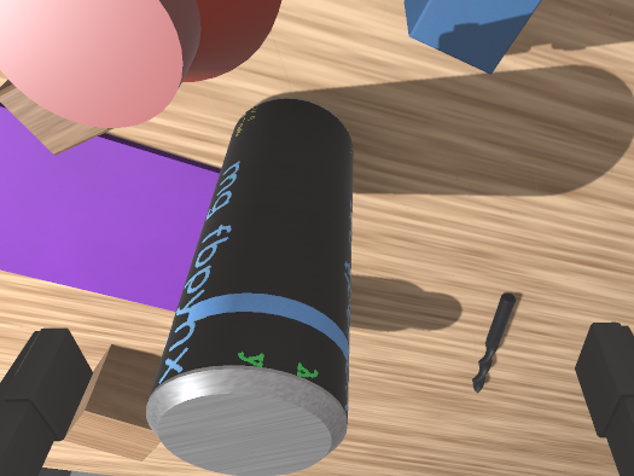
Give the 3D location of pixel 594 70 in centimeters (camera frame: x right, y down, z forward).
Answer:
(11.1, -6.7, 21.0)

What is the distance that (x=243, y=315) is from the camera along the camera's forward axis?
145 millimetres

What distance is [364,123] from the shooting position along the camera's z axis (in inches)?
9.26

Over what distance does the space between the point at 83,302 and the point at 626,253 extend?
299mm

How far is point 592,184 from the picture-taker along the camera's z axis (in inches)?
9.80

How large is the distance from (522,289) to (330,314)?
18.2cm

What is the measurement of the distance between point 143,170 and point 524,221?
182 mm

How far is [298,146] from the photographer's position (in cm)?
20.1

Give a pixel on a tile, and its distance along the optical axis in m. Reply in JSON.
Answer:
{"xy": [94, 212], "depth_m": 0.276}

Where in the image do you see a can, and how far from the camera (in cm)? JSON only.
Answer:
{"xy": [266, 303], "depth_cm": 14.8}

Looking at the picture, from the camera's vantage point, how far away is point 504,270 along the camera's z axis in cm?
29.2

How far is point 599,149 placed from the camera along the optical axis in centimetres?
23.5

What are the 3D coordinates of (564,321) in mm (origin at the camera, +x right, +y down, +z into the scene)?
(147, 50, 320)

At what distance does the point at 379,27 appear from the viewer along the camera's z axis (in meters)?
0.205

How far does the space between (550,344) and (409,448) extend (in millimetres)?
158

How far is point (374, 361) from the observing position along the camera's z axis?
358mm

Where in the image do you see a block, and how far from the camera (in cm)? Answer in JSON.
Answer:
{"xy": [117, 406], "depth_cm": 33.7}
